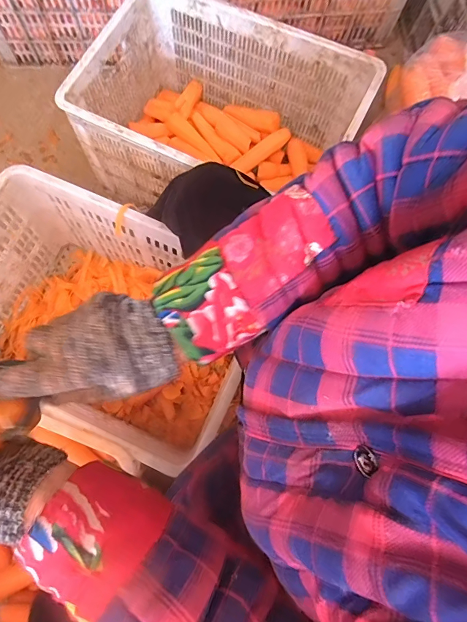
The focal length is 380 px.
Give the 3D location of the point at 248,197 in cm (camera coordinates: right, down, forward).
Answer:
(1.6, -14.2, 49.6)

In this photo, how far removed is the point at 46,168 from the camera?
3.187ft

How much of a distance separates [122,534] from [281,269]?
21.0cm

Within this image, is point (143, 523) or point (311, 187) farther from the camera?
point (311, 187)

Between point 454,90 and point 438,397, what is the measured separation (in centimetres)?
77.5

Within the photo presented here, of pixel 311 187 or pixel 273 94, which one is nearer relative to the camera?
pixel 311 187

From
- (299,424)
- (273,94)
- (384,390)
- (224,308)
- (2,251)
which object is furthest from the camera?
(273,94)

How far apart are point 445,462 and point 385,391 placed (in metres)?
0.05

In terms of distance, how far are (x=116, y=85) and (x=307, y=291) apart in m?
0.80

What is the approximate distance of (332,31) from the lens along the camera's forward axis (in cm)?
108.4

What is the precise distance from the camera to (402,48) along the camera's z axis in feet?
3.64

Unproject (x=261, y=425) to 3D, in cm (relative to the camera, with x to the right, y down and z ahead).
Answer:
(1.7, 7.7, 25.3)

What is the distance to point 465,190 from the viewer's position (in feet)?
0.73

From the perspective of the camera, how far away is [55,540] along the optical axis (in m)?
0.22

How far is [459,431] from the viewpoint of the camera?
17.8cm

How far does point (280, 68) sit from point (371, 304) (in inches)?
32.43

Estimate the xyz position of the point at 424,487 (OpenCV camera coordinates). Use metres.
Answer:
(0.079, 0.074, 0.164)

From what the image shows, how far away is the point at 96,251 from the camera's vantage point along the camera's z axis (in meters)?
0.87

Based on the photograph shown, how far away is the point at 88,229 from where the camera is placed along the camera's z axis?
0.77 metres

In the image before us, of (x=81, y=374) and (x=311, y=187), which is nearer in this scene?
(x=81, y=374)

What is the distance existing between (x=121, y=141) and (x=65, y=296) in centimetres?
34.1

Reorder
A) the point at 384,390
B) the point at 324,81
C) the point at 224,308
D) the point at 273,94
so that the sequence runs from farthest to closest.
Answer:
the point at 273,94
the point at 324,81
the point at 224,308
the point at 384,390

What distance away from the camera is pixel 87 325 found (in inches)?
10.45
